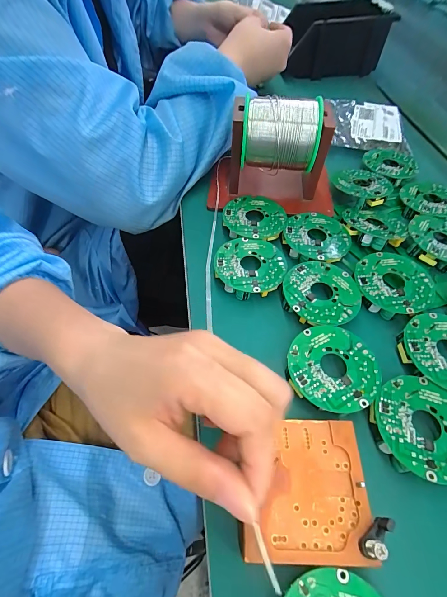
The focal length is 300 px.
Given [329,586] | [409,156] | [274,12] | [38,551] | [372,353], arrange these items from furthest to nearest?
[274,12] > [409,156] > [38,551] > [372,353] > [329,586]

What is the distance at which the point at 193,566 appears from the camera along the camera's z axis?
61.4cm

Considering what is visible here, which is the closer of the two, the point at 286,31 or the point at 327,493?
the point at 327,493

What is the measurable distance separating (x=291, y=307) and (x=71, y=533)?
0.28 meters

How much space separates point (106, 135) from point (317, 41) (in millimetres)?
408

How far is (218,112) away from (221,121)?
1.6cm

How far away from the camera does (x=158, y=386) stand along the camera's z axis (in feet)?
0.43

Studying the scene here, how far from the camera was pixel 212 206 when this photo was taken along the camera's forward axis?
13.24 inches

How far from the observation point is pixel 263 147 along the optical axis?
29.7 centimetres

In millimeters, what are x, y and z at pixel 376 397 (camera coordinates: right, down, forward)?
(106, 68, 205)

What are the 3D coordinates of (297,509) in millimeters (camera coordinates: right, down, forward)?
(42, 118, 168)

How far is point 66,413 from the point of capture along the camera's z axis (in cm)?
33.8

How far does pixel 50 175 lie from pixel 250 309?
0.24m

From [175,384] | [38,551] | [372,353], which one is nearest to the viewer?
[175,384]

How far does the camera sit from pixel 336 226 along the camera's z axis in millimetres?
303

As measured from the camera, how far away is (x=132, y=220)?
320mm

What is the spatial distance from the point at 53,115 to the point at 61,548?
383 mm

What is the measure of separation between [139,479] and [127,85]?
409mm

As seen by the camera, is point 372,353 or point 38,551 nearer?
point 372,353

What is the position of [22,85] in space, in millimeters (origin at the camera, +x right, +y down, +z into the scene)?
(-169, -179, 251)

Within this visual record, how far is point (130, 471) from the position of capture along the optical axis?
32.1 cm

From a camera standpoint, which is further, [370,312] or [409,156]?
[409,156]

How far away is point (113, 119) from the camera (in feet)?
0.90
